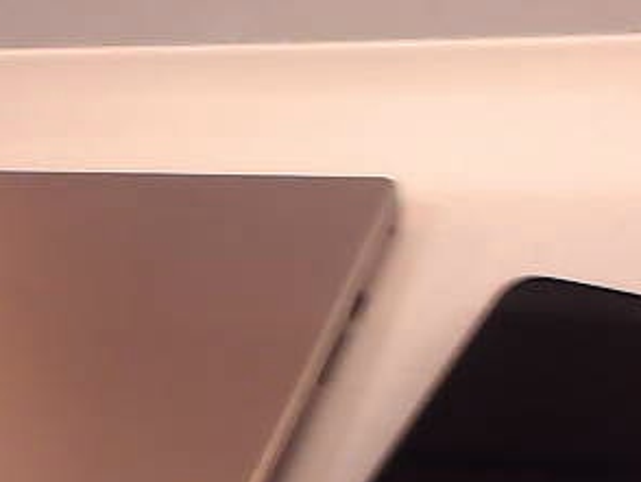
Let me know the depth of the silver-grey closed laptop near (9, 408).
Roughly 31.4 cm
What's the difference between how far pixel (393, 219) is and how far pixel (633, 315) is from the camera?
Roughly 6.4 cm
Give me the range from the camera to pixel (271, 380).
Roughly 29.9 cm
how far is the silver-grey closed laptop near (9, 408) from pixel (393, 219) in real life
Roughly 14.8 cm
